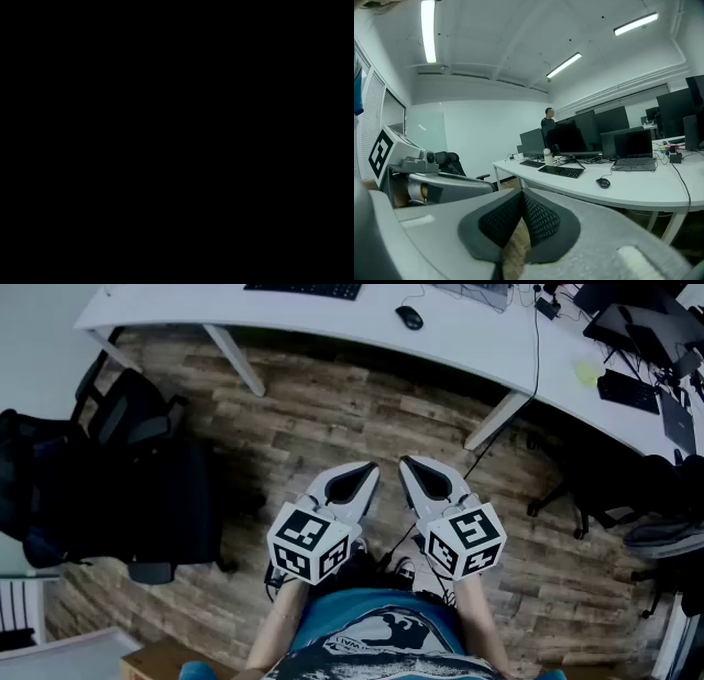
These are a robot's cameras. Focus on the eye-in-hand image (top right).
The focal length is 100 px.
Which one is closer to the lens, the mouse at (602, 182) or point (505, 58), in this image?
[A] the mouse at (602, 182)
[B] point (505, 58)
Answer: A
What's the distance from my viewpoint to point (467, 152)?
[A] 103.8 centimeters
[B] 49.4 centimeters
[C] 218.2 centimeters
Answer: C
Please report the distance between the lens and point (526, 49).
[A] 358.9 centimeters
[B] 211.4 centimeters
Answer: B
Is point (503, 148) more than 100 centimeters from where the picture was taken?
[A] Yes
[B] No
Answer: A
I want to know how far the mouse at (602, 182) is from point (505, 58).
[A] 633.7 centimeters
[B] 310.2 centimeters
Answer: B
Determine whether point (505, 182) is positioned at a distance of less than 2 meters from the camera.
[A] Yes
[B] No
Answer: B
